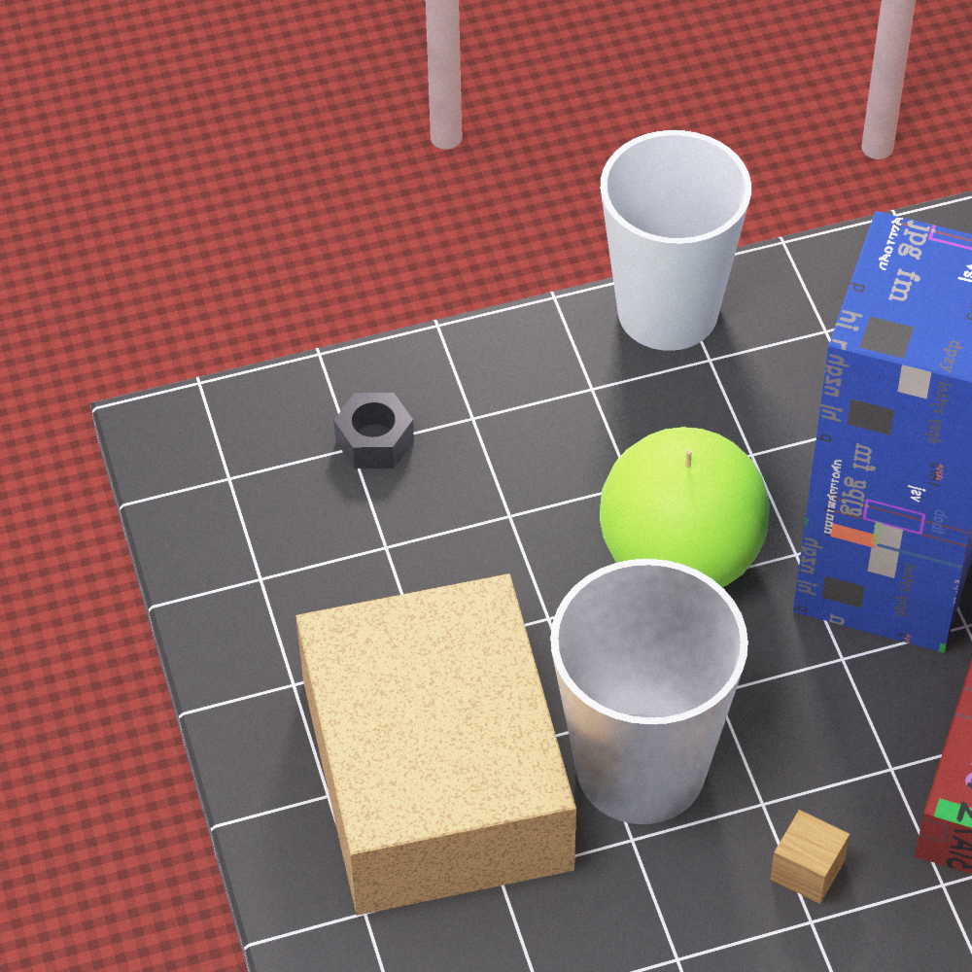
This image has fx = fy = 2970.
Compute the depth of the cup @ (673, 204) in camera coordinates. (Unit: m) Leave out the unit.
1.42
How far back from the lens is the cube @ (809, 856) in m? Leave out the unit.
1.24
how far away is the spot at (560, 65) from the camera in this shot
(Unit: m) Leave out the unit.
2.67
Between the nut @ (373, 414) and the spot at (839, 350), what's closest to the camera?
spot at (839, 350)
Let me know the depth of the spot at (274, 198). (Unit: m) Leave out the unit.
2.58
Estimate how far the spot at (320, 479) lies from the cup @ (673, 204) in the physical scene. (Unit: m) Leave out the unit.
0.22
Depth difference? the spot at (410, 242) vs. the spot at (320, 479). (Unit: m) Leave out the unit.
1.16
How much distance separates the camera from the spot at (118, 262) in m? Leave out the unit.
2.54
